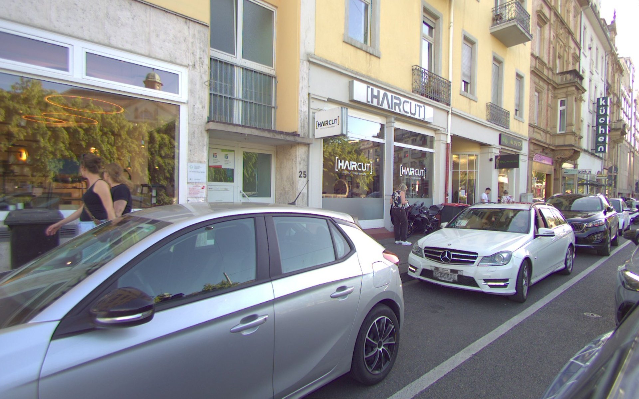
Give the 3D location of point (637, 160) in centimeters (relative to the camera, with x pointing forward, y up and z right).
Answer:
(5304, 544, 5174)

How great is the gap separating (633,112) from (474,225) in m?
60.1

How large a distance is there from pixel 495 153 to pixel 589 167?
661 inches

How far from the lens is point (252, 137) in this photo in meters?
7.26

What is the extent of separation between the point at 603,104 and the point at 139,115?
3638 cm

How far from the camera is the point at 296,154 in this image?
25.5 feet

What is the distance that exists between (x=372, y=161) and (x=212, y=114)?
188 inches

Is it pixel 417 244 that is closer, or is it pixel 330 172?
pixel 417 244

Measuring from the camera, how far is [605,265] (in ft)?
24.4

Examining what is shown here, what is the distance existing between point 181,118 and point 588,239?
10162 millimetres

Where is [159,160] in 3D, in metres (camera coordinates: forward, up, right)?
(7.55, 0.78, -3.56)

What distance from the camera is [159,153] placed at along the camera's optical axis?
7.55 meters

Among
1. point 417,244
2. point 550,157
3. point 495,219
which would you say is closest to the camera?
point 417,244

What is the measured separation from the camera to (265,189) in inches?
330

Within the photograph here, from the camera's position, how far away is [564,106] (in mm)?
21080

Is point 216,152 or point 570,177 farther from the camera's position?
point 570,177

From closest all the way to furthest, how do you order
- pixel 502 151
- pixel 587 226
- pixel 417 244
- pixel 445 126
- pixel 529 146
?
pixel 417 244, pixel 587 226, pixel 445 126, pixel 502 151, pixel 529 146

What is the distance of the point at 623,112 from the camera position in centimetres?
4053

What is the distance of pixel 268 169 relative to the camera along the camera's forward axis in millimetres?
8689

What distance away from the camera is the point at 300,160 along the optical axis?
7.73m

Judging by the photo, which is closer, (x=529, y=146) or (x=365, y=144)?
(x=365, y=144)

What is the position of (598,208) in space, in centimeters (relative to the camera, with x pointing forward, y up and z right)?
(944, -37, 811)

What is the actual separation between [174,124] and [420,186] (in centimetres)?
1033
